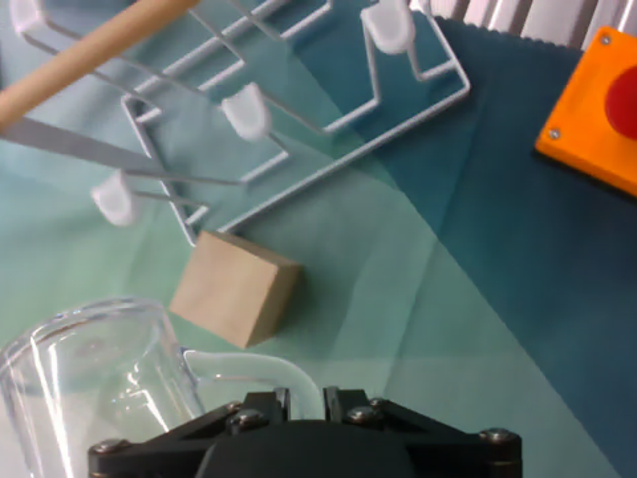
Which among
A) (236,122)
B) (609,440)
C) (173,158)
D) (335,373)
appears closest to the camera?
(236,122)

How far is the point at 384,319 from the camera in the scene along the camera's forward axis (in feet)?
1.384

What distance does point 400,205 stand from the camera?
425mm

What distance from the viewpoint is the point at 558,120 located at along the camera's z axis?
1.122 feet

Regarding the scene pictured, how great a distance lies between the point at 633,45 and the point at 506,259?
14.8 centimetres

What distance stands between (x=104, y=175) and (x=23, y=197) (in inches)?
3.12

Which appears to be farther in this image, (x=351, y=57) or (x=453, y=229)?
(x=351, y=57)

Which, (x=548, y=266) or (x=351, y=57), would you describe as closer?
(x=548, y=266)

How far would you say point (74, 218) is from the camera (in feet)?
1.623

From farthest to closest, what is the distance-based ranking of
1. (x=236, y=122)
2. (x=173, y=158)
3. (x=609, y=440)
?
(x=173, y=158) → (x=609, y=440) → (x=236, y=122)

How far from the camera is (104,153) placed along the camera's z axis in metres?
0.390

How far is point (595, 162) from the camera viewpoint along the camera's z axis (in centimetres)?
33.4

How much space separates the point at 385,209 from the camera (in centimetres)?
42.8

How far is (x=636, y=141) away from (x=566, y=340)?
5.28 inches

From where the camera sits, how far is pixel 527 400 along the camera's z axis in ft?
1.287

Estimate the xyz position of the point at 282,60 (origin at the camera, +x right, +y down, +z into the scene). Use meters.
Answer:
(-0.028, -0.136, 0.456)

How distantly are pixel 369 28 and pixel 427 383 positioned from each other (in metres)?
0.242

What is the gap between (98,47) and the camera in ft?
0.920

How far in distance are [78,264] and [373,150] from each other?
0.257 meters

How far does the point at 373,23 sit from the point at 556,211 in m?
0.196

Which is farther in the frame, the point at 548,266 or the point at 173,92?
the point at 173,92

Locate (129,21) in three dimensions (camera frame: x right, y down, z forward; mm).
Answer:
(-87, -100, 276)

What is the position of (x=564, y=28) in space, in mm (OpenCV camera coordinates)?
(166, -142, 406)
